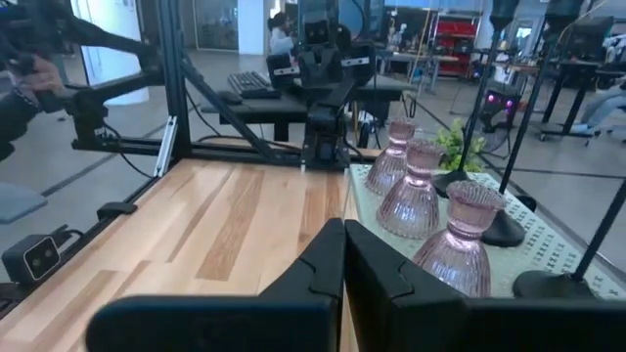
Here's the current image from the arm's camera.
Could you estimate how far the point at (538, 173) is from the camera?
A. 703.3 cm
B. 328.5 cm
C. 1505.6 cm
B. 328.5 cm
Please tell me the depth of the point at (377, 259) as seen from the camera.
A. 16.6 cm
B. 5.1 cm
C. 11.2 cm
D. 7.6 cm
D. 7.6 cm
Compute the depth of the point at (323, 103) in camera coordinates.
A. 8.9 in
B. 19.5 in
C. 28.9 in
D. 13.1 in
C. 28.9 in
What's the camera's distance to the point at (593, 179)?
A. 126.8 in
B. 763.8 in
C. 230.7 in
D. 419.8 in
A. 126.8 in
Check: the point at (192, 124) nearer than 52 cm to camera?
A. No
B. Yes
A. No
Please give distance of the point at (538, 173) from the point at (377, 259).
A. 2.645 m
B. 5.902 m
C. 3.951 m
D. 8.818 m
C. 3.951 m
